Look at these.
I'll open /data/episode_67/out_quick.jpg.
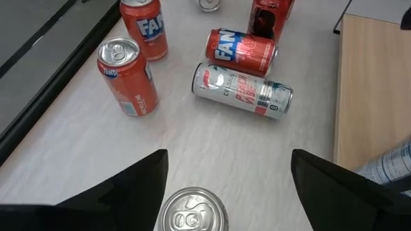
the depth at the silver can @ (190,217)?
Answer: I'd estimate 7.8 inches.
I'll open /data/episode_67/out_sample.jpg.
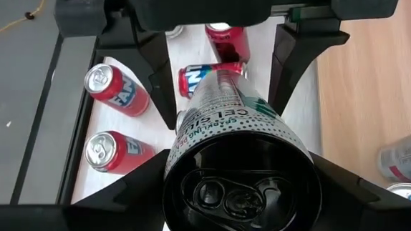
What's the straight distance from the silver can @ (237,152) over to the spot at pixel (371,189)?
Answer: 1.6 inches or so.
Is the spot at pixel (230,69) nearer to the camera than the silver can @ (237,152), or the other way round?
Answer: That's the silver can @ (237,152).
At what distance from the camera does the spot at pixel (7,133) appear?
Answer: Around 68.7 inches.
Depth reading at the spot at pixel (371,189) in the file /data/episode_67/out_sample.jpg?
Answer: About 2.6 inches.
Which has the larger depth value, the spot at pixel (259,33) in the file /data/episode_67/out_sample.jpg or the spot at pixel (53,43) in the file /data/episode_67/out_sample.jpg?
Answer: the spot at pixel (53,43) in the file /data/episode_67/out_sample.jpg
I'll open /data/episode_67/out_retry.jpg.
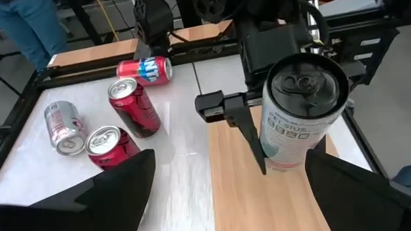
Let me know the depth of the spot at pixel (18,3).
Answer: Estimated at 52.3 inches.
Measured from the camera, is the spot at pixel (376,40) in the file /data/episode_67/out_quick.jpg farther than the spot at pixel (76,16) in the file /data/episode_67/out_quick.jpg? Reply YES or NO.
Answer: NO.
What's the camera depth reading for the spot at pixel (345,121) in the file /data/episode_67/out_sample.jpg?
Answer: Approximately 13.3 inches.
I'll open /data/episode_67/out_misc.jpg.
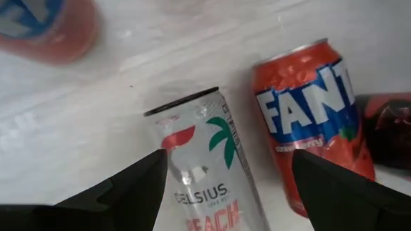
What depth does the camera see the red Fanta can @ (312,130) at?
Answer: About 5.6 inches.
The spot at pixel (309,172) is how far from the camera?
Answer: 3.5 inches.
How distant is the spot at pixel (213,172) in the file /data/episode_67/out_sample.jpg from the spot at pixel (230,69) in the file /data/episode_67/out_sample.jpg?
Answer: roughly 13.0 inches
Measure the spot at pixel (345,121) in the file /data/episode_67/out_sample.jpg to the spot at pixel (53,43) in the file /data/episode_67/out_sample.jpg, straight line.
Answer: Best guess: 88.5 inches.
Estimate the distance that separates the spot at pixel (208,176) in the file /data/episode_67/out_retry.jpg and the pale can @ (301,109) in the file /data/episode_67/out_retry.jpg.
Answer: They're about 11.1 inches apart.
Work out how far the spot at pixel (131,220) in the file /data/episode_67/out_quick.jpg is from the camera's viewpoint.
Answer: It's 2.7 inches away.
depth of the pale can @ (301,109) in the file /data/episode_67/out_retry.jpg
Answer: Around 6.1 inches.
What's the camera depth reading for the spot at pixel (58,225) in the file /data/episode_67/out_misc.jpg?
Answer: I'd say 1.6 inches.
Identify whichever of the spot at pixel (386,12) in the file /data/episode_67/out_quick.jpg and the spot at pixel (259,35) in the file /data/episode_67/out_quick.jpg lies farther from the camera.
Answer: Farther: the spot at pixel (386,12) in the file /data/episode_67/out_quick.jpg
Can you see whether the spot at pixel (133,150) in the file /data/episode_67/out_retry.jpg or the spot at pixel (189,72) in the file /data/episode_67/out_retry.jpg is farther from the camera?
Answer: The spot at pixel (189,72) in the file /data/episode_67/out_retry.jpg is further.
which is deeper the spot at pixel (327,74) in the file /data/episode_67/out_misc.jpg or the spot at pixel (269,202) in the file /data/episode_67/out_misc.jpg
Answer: Looks like the spot at pixel (269,202) in the file /data/episode_67/out_misc.jpg.
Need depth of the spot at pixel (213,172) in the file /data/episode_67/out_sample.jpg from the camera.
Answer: Approximately 3.1 inches.
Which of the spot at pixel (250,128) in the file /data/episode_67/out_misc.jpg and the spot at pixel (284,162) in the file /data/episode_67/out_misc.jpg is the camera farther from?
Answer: My answer is the spot at pixel (250,128) in the file /data/episode_67/out_misc.jpg.
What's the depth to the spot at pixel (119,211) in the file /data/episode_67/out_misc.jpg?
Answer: Depth: 2.4 inches.
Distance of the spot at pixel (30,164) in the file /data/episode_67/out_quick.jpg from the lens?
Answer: 13.8 inches, roughly.
